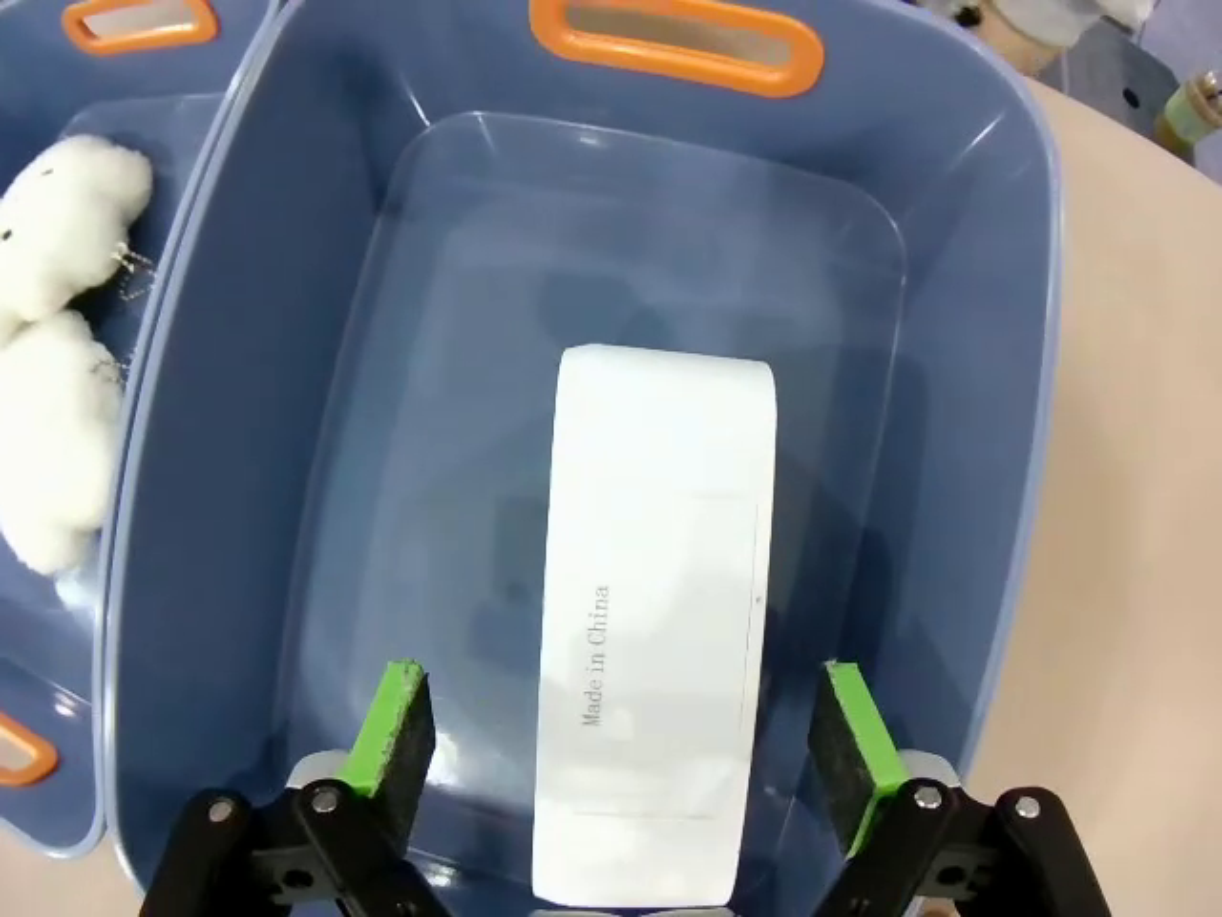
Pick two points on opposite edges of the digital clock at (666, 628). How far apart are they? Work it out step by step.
Actual span: about 4.5 cm
Edge pixels: (543, 621), (762, 635)
Span in the image = sqrt((762 - 543)^2 + (635 - 621)^2) = 219 px
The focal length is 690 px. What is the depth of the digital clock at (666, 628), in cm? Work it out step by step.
Distance = focal length * actual span / span in the image = 690 * 4.5 / 219 = 14.2 cm
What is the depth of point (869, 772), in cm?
10.6
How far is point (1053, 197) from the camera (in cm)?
12.6
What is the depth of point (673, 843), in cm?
13.6
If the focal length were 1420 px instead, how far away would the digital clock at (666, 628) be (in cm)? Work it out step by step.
Distance = focal length * actual span / span in the image = 1420 * 4.5 / 219 = 29.2 cm
